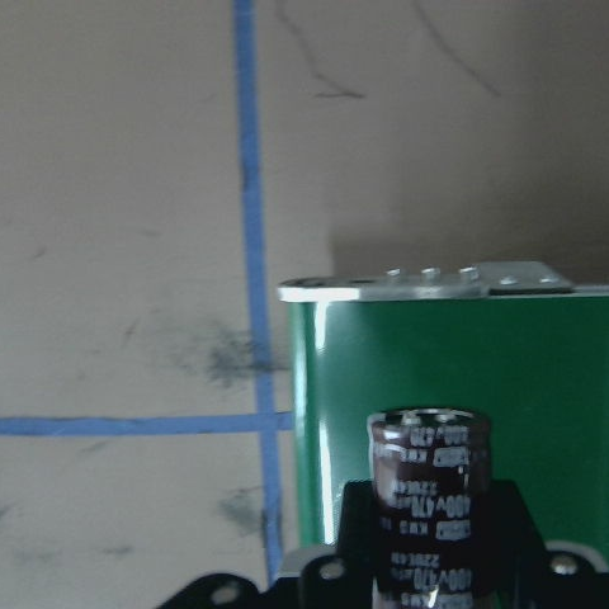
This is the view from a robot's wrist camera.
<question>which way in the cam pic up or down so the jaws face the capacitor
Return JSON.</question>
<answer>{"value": "up"}</answer>
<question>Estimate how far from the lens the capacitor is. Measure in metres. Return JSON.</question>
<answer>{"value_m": 0.116}</answer>
